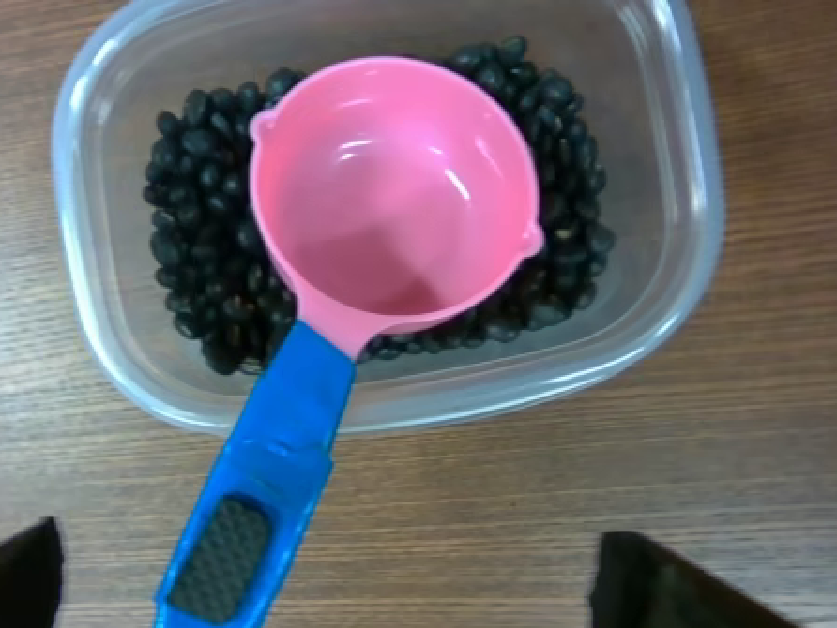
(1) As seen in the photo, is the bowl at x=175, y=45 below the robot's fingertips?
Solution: no
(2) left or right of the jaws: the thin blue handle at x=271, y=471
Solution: left
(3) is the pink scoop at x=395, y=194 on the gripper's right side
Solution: yes
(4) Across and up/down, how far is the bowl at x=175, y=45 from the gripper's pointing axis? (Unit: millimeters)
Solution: 44 millimeters to the left; 75 millimeters up
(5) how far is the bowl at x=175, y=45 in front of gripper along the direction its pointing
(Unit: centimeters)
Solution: around 10.6 centimeters
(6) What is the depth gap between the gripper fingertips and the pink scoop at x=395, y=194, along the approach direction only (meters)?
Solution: around 0.104 meters
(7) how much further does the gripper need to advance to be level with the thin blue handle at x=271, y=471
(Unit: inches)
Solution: around 1.6 inches
